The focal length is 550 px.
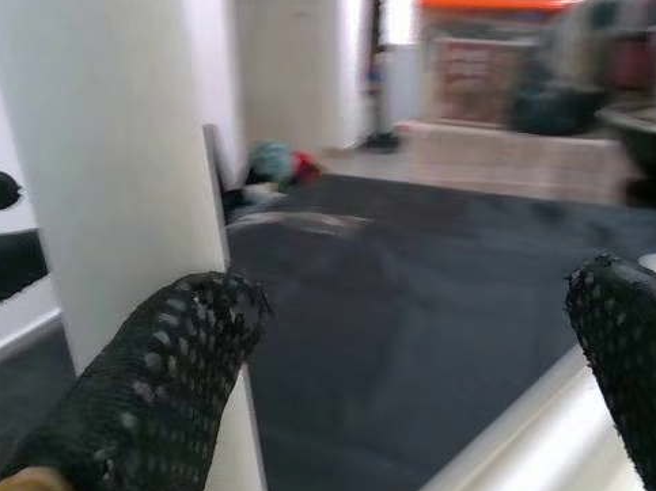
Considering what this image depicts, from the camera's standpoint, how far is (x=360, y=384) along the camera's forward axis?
38.7 cm

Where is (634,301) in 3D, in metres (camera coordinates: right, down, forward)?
(0.045, 0.008, 0.077)

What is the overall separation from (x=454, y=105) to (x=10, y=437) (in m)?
1.029

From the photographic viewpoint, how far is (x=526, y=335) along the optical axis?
0.439m

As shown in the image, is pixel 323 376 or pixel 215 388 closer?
pixel 215 388

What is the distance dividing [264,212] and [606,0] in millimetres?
767

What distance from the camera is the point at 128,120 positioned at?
0.309ft

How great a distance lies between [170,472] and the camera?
0.067m

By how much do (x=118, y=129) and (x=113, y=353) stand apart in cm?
4.1

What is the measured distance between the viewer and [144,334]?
73 mm

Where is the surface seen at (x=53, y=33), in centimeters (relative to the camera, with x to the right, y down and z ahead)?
(-4.3, -3.3, 9.0)

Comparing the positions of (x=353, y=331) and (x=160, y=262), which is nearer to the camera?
(x=160, y=262)

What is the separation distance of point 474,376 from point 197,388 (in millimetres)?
348

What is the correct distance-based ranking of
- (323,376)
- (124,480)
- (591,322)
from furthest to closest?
(323,376) → (591,322) → (124,480)

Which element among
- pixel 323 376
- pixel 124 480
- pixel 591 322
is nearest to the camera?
pixel 124 480

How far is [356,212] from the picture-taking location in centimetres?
75.7

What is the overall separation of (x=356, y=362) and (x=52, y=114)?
1.130 ft

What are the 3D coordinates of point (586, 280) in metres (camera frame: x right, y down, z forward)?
(0.045, 0.006, 0.091)

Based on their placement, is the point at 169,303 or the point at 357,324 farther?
the point at 357,324

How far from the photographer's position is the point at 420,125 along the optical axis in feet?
3.857

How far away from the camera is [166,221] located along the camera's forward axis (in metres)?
0.100

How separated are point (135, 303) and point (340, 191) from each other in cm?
75.1

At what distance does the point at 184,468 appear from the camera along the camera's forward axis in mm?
70
